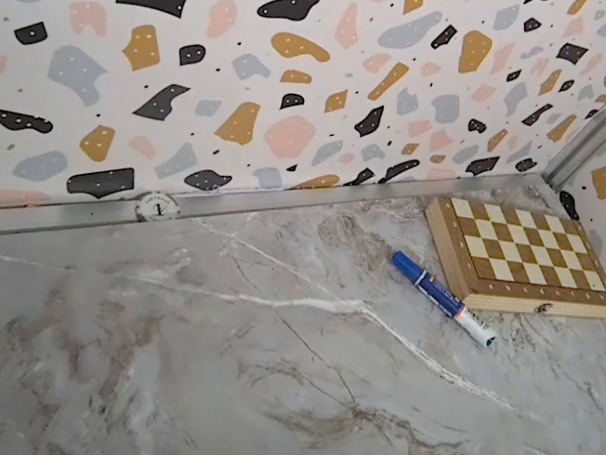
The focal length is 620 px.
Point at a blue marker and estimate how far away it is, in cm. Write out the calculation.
Pixel: (421, 281)
Endpoints: (393, 253), (491, 343)
Apparent size = √((491 - 393)² + (343 - 253)²) = 133 px
Physical size ≈ 13.1 cm
Distance = focal length · physical size / apparent size = 620 · 13.1 / 133 = 61.1 cm
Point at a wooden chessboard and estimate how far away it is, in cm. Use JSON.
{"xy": [520, 261], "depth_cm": 72.2}
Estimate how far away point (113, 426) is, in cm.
43.4
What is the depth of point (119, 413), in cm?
44.1
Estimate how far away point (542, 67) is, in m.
0.737
